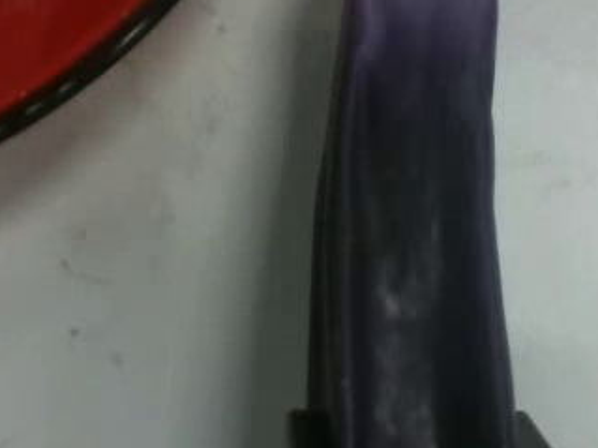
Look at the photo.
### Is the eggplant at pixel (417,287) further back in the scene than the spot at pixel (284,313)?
No.

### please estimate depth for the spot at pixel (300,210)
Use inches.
About 10 in.

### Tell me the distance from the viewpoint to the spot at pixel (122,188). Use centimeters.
25 cm from the camera.

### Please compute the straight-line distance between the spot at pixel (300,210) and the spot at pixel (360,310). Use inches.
roughly 3 in

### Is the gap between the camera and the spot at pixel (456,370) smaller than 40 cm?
Yes.

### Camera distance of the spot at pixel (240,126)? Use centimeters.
The camera is 25 cm from the spot at pixel (240,126).

